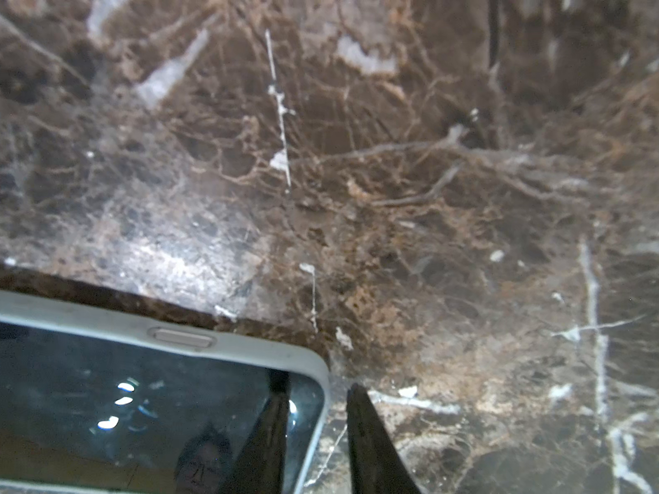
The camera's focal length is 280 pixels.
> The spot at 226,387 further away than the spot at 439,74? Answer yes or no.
Yes.
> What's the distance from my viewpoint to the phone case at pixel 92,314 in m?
Measured from the camera, the phone case at pixel 92,314 is 0.084 metres away.
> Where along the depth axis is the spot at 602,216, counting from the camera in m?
The picture puts the spot at 602,216 at a depth of 0.089 metres.
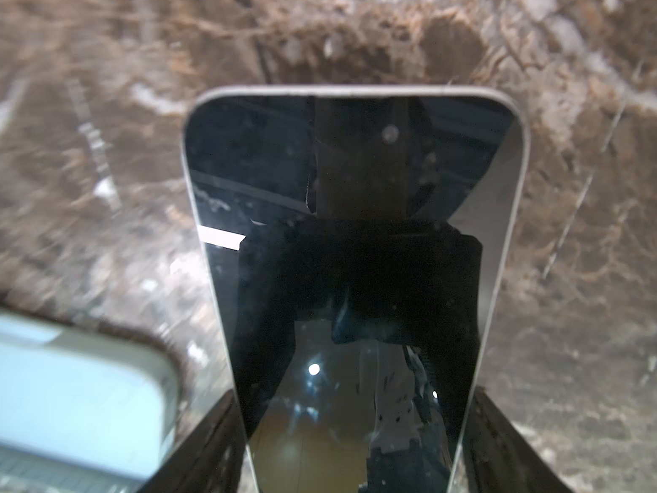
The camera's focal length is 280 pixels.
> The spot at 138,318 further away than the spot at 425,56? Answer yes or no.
Yes.
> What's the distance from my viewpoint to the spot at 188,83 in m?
Measured from the camera, the spot at 188,83 is 0.081 metres away.
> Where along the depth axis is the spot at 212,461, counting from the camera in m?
The picture puts the spot at 212,461 at a depth of 0.077 metres.
